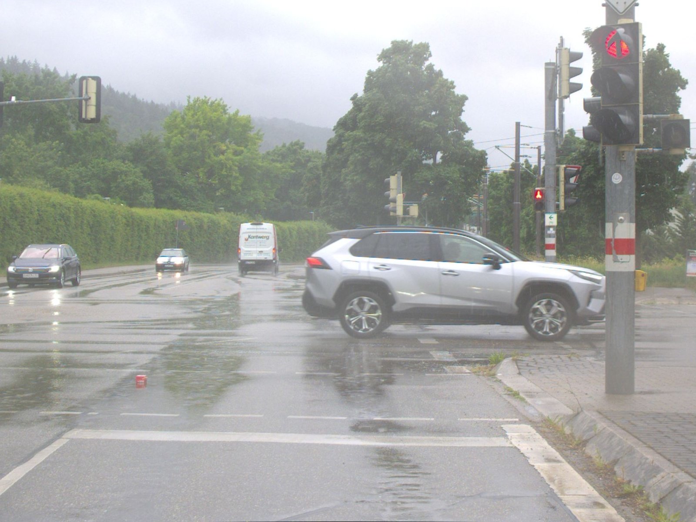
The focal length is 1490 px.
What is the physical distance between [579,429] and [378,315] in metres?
10.6

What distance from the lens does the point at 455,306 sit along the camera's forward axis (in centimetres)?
2187

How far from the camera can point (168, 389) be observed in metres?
15.2

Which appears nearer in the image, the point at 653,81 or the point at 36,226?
the point at 653,81

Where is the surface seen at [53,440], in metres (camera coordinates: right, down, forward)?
(-2.19, 1.32, 11.06)

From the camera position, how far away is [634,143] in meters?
51.8

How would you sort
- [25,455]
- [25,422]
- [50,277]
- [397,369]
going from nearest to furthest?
[25,455]
[25,422]
[397,369]
[50,277]

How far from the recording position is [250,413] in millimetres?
13027

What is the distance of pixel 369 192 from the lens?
229 ft

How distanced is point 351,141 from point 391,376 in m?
49.2

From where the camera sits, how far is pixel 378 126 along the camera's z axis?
60.0 m

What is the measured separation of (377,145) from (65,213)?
23.9 m

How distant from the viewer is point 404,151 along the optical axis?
193 ft

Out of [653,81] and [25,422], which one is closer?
[25,422]

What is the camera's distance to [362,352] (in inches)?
867

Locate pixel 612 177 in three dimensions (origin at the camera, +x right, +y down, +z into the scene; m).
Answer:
(9.19, -2.88, 51.85)

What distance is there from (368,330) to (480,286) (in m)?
1.77

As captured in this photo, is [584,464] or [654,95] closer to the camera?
[584,464]

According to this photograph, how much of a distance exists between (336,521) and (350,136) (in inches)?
2478

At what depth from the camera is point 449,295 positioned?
71.7 feet

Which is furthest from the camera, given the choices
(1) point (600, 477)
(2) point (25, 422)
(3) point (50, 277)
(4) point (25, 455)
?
(3) point (50, 277)

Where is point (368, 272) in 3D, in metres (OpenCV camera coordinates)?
(0.30, 0.17, 22.02)

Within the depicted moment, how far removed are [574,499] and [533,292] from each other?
13.2 m
